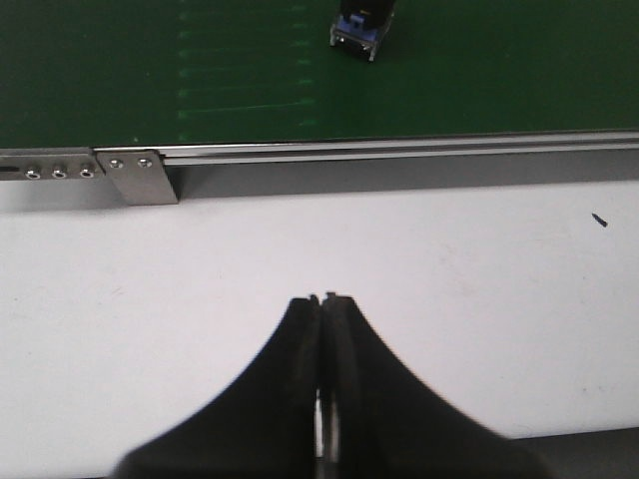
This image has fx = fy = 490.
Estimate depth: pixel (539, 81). roughly 316 millimeters
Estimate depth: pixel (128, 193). roughly 319 millimeters
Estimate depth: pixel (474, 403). roughly 304 millimeters
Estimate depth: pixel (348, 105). roughly 298 millimeters
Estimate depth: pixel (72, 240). roughly 325 millimeters
